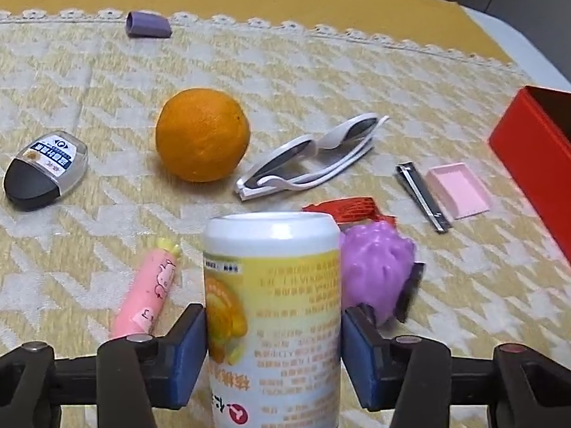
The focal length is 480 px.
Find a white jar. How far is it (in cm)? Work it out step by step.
Pixel: (272, 281)
Opposite edges: (208, 331), (339, 329)
Size in pixels = √((339 - 208)² + (331 - 329)²) = 131 px
True size ≈ 3.6 cm
Depth = focal length · true size / size in pixels = 480 · 3.6 / 131 = 13.2 cm
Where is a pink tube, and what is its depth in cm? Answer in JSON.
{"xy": [144, 301], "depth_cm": 20.9}
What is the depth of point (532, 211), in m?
0.361
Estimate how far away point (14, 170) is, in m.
0.238
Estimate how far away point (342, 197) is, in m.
0.311
